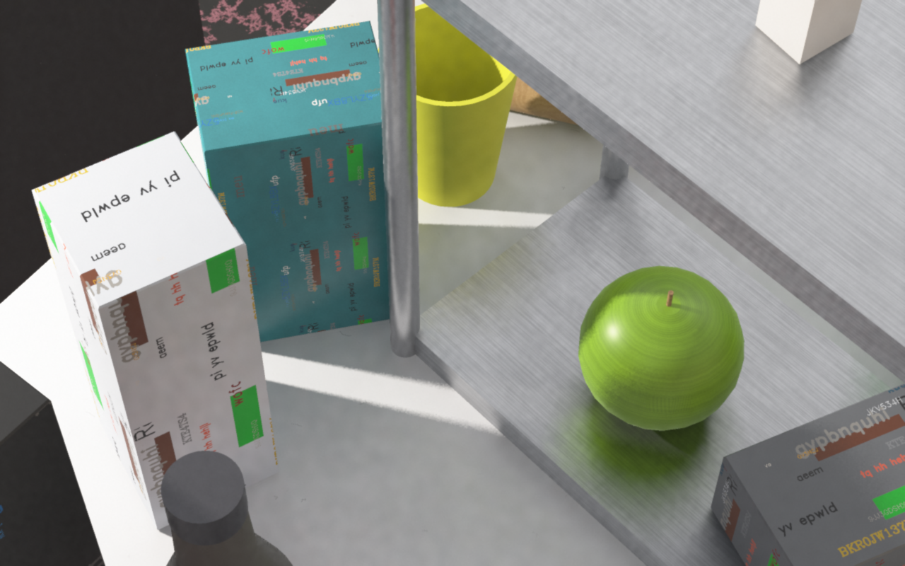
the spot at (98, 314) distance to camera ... 75.0 centimeters
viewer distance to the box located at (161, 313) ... 77.0 centimeters
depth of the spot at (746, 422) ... 92.1 centimeters
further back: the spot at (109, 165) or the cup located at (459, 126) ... The cup located at (459, 126)
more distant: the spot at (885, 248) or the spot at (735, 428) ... The spot at (735, 428)
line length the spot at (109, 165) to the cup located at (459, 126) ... 22.6 centimeters
